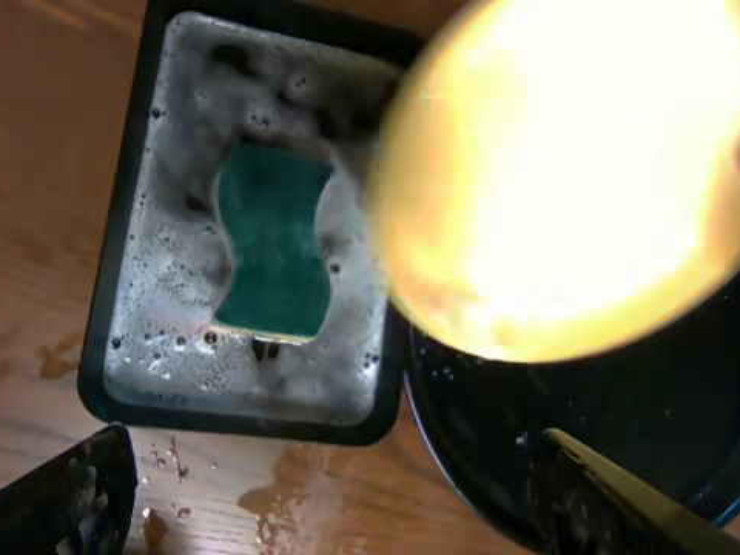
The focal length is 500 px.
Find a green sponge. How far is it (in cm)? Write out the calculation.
Pixel: (273, 182)
Edge pixels: (272, 337), (276, 148)
Apparent size = sqrt((276 - 272)^2 + (337 - 148)^2) = 189 px
Physical size: about 11.7 cm
Distance = focal length * physical size / apparent size = 500 * 11.7 / 189 = 31.0 cm
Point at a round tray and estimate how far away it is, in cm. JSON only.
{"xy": [680, 403], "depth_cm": 40.1}
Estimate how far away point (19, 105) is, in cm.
31.0
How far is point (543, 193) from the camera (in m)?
0.229
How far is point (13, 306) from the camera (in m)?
0.303
